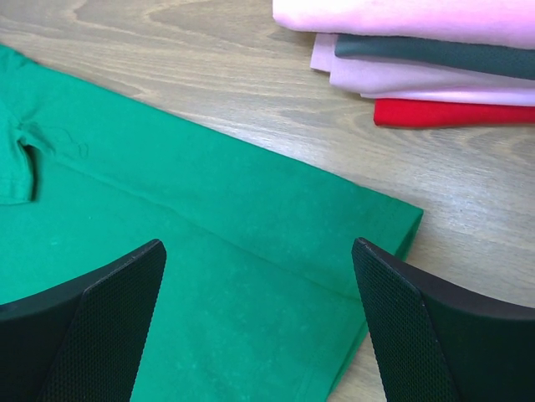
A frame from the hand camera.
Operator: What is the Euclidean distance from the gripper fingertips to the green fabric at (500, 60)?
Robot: 0.140 m
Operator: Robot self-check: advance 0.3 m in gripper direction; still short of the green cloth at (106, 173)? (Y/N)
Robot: N
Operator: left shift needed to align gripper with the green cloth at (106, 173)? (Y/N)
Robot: Y
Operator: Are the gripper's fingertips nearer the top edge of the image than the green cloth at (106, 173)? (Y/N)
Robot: N
